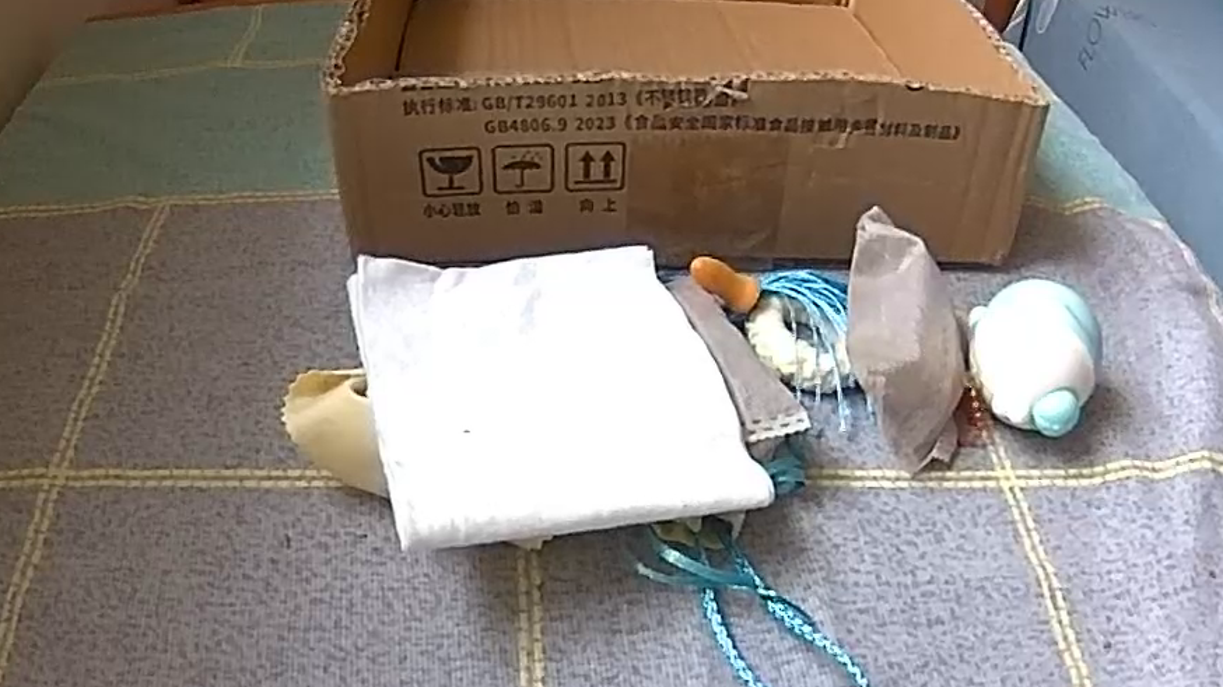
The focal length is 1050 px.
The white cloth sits 281 mm from the camera.
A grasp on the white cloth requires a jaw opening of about 96 mm.
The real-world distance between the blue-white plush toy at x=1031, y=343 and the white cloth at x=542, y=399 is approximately 158 mm.
